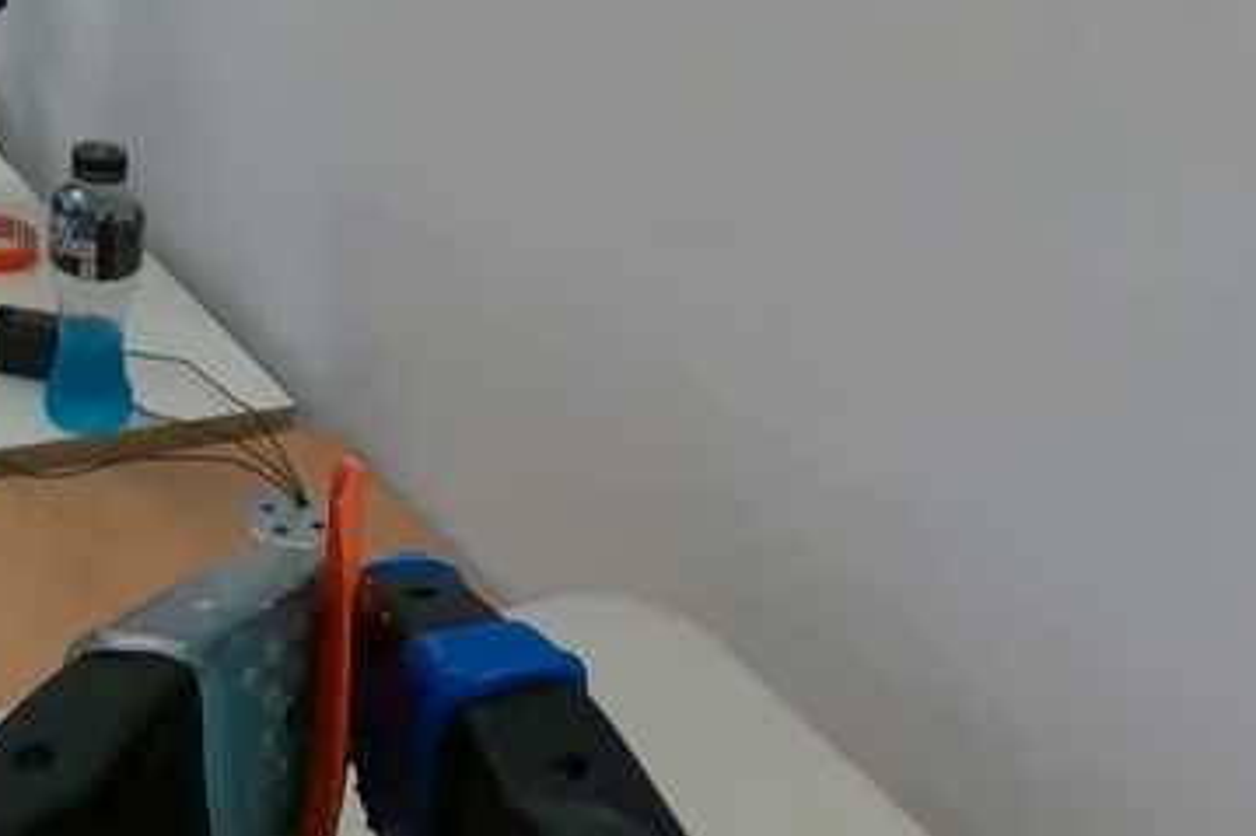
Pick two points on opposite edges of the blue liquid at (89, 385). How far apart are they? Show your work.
True size ≈ 9.4 cm
Endpoints: (89, 316), (89, 435)
Size in pixels = 435 − 316 = 119 px
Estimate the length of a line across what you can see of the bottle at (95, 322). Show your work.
True size ≈ 22.5 cm
Endpoints: (93, 432), (99, 145)
Size in pixels = √((99 − 93)² + (432 − 145)²) = 287 px
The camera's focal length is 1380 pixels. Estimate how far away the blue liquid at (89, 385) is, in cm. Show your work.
Depth = focal length × true size ÷ size in pixels = 1380 × 9.4 ÷ 119 = 109.0 cm
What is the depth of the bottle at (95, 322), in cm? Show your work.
Depth = focal length × true size ÷ size in pixels = 1380 × 22.5 ÷ 287 = 108.2 cm
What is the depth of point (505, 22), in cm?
89.6
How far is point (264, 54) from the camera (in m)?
1.140
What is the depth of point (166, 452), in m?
1.107
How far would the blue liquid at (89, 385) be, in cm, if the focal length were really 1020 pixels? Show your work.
Depth = focal length × true size ÷ size in pixels = 1020 × 9.4 ÷ 119 = 80.6 cm
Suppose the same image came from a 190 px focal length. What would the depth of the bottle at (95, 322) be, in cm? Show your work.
Depth = focal length × true size ÷ size in pixels = 190 × 22.5 ÷ 287 = 14.9 cm
